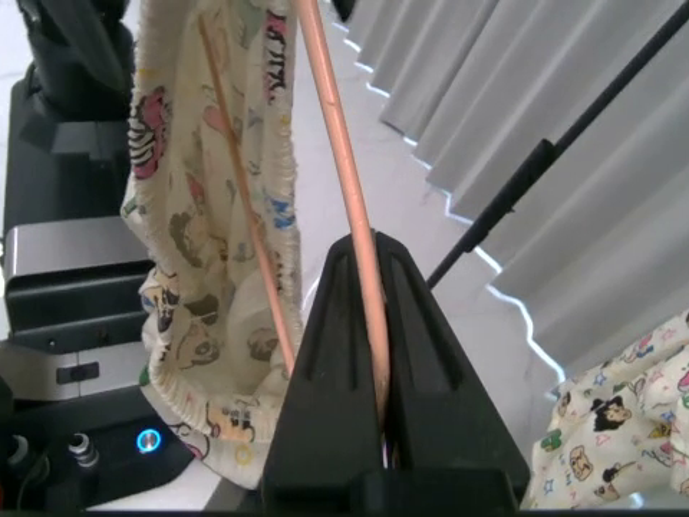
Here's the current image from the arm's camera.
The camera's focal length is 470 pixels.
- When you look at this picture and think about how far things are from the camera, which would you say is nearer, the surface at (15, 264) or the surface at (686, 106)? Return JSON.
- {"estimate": "surface at (15, 264)"}
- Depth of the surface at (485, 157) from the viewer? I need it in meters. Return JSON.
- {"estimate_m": 1.68}
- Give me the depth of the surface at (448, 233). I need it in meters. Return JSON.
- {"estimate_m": 1.76}
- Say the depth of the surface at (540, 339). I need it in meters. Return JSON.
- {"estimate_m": 1.55}
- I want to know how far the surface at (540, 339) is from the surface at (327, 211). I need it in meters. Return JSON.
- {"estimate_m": 0.82}
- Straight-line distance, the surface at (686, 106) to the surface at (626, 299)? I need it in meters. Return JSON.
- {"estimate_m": 0.51}
